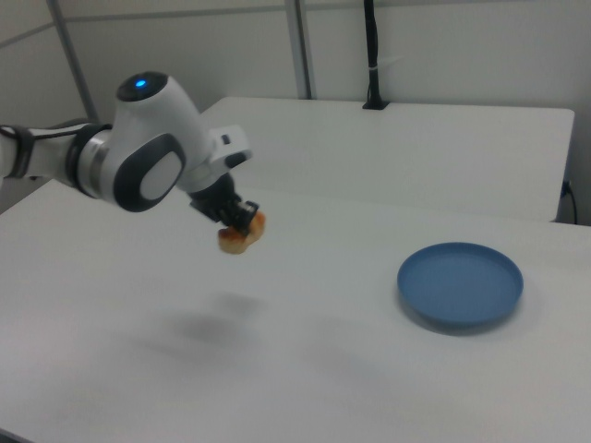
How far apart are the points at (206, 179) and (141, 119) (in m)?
0.148
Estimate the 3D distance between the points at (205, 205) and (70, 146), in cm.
21.8
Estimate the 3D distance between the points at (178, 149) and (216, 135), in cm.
10.7
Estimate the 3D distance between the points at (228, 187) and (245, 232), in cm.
13.0
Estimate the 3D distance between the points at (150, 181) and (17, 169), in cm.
16.1
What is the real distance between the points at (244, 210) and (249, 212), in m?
0.015
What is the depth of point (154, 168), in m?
0.708
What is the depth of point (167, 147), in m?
0.721
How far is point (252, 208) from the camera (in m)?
0.903
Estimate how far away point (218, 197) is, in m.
0.862
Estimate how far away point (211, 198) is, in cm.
85.9
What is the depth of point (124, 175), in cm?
69.5
